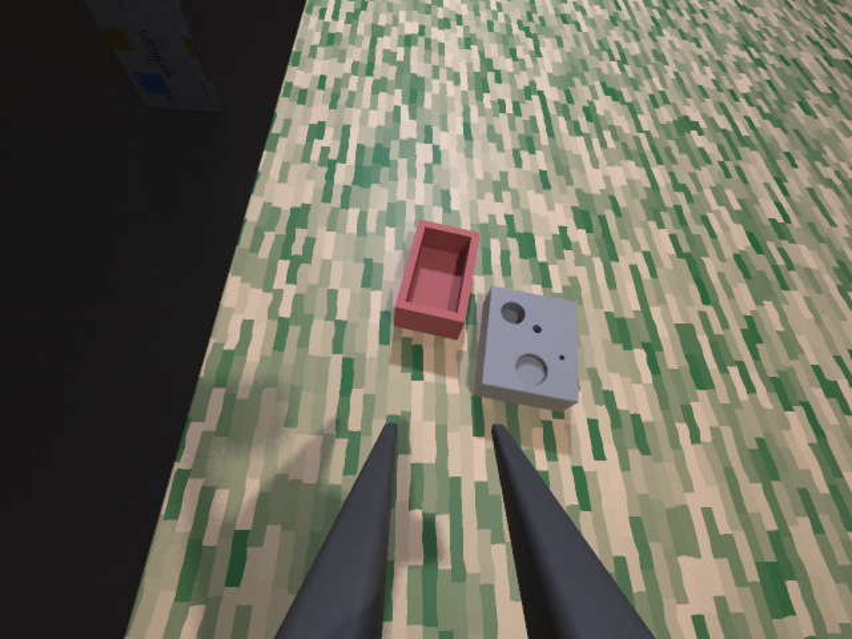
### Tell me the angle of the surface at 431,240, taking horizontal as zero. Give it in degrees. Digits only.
90

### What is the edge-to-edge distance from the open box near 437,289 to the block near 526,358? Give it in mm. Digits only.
17

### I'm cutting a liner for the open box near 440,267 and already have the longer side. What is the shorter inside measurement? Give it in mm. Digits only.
40

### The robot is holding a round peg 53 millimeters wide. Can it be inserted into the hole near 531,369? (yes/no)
no

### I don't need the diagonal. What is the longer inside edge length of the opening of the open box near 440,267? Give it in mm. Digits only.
75

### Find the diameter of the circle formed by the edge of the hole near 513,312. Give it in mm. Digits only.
20

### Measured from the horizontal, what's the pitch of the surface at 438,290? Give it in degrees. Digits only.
0

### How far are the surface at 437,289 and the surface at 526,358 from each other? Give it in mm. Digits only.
95

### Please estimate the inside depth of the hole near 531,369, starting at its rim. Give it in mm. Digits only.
6

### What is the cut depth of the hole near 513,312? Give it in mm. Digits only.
13

